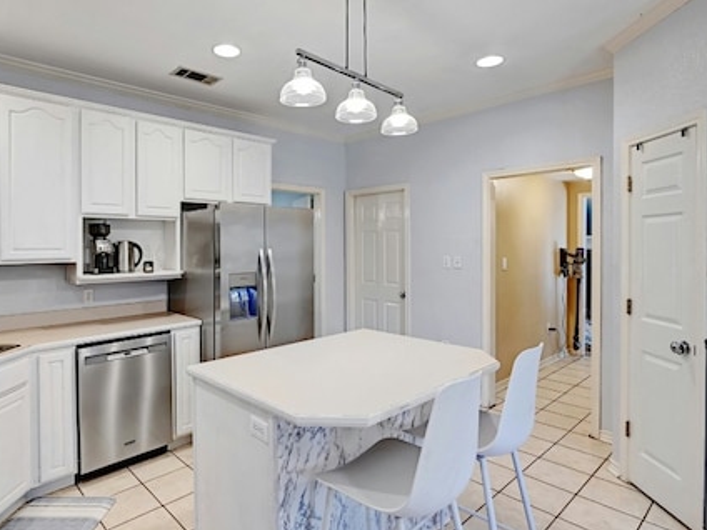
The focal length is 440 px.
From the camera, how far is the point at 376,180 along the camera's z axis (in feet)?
15.6

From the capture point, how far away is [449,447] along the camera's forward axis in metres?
1.42

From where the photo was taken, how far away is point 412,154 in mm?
4468

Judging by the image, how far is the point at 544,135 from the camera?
3.69 meters

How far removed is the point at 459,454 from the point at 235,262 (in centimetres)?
225

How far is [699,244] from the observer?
7.77 ft

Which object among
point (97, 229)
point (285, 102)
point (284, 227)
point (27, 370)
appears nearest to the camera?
point (285, 102)

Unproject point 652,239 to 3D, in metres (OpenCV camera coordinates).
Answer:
(1.62, -0.15, 2.69)

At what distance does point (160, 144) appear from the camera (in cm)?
306

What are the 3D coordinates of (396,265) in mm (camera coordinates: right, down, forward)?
(404, 1, 4713)

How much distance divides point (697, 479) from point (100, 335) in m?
3.25

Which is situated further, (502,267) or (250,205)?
(502,267)

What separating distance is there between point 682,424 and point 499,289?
7.18ft

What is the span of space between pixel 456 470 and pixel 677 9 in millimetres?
2536

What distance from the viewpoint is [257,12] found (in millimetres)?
2260

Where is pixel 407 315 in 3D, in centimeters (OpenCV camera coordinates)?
(50, 50, 455)

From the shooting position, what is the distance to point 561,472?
3.06m

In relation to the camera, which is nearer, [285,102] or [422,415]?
[285,102]

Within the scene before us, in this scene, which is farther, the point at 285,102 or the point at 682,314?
the point at 682,314

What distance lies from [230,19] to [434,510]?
8.03 feet

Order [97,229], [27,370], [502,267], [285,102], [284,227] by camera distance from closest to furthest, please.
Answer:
[285,102], [27,370], [97,229], [284,227], [502,267]

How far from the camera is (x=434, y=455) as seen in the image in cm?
138

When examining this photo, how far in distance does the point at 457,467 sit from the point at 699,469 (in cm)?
164
